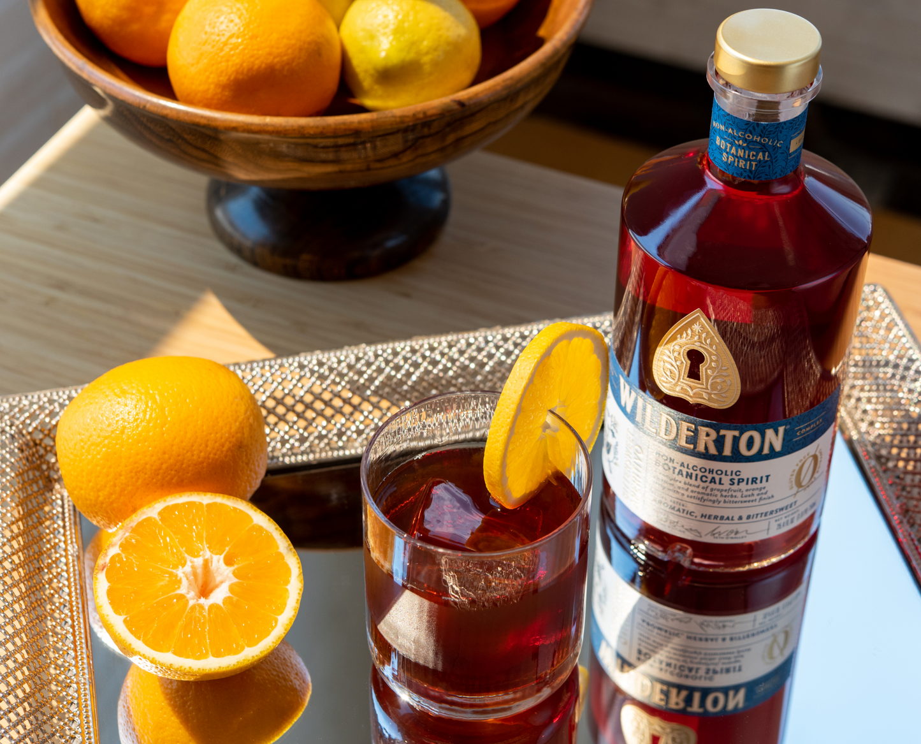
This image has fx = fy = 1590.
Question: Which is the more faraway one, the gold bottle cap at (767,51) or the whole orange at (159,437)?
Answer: whole orange

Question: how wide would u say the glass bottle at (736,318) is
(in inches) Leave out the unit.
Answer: 3.5

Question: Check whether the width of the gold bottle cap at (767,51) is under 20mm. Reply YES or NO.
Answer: NO

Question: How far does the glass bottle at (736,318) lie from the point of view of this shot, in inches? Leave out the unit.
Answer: 23.3

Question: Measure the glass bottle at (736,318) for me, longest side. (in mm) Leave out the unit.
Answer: 212

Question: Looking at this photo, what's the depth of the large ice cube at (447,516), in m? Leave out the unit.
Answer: 0.605

